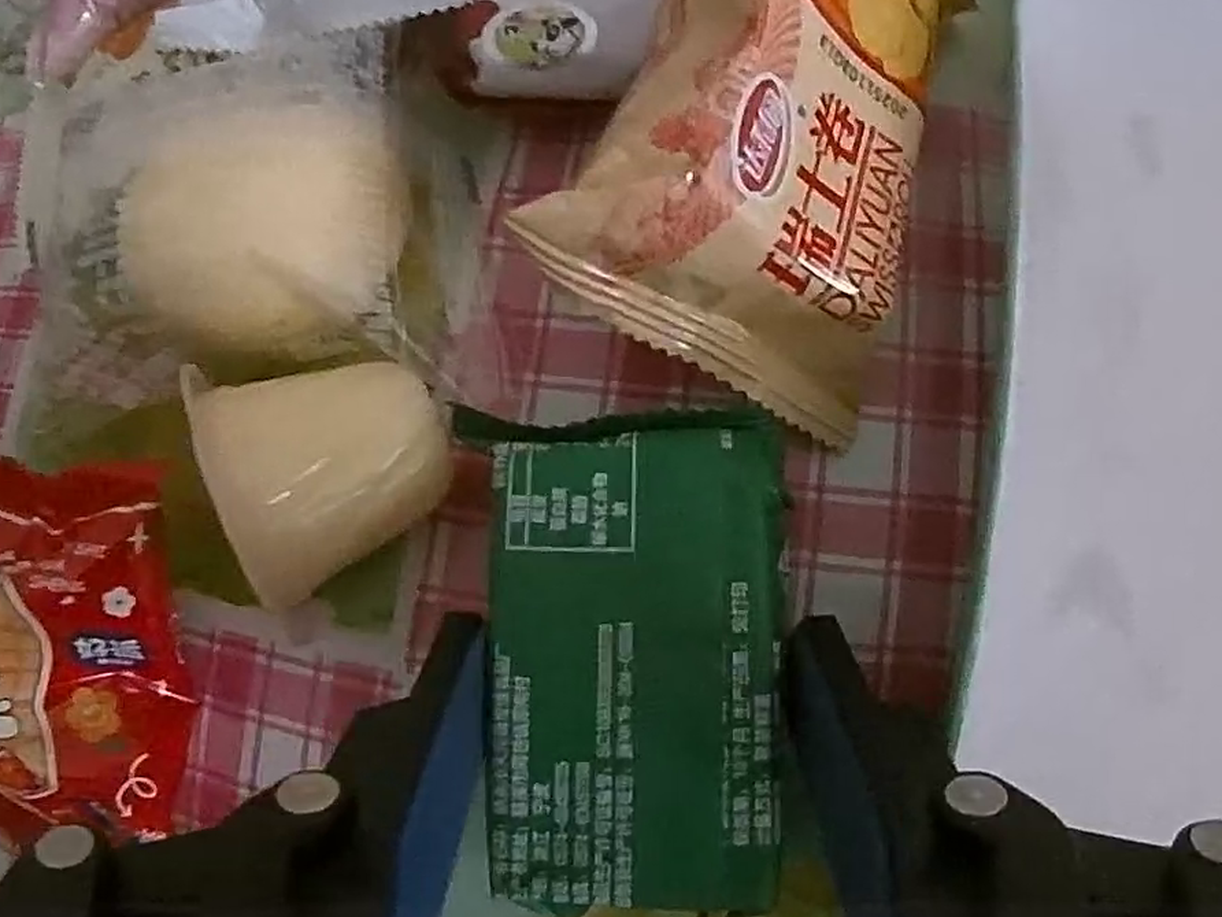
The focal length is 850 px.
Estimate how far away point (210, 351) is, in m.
0.14
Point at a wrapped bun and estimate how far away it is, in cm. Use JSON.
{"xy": [254, 228], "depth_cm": 12.7}
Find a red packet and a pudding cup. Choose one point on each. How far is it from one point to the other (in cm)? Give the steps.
Red packet: pixel (50, 639), depth: about 11.9 cm
Pudding cup: pixel (310, 476), depth: about 12.0 cm
Gap across the image: about 6.2 cm
Depth gap = 12.0 - 11.9 = 0.1 cm
Distance = sqrt(gap across the image^2 + depth gap^2) = sqrt(6.2^2 + 0.1^2) = 6.2 cm
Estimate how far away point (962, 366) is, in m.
0.14
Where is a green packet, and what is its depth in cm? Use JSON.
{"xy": [636, 665], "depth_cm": 11.0}
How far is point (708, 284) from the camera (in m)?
0.12
